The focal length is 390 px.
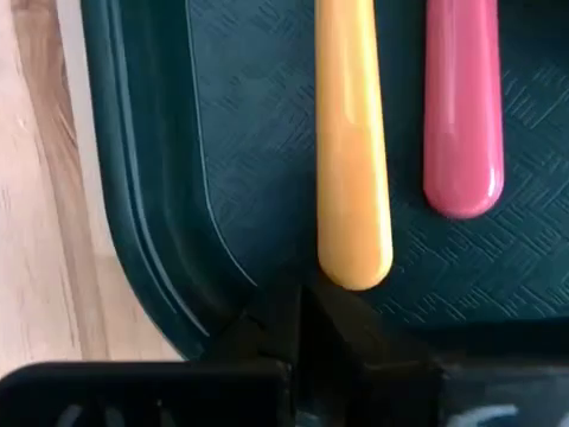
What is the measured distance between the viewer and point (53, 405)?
34 mm

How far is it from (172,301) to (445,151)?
7.8 cm

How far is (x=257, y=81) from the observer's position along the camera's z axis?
0.105 meters

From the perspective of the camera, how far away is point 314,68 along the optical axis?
4.07 inches

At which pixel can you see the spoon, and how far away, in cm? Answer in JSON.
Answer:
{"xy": [353, 141], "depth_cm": 9.9}

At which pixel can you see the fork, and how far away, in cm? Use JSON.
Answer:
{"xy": [461, 107], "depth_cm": 9.7}

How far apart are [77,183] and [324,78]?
0.079m

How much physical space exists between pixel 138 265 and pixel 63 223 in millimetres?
42

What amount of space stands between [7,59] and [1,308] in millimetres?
79

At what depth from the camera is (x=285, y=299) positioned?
0.081 meters

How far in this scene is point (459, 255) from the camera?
104mm

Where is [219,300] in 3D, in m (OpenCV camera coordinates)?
(-0.017, 0.023, 0.100)

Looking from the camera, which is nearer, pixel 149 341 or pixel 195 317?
pixel 195 317

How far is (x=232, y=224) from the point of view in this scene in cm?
10.7

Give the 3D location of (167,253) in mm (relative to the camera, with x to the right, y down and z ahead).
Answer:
(-30, 10, 97)

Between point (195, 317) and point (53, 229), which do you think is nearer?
point (195, 317)

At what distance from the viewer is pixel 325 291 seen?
0.282 feet

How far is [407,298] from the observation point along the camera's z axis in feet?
0.344
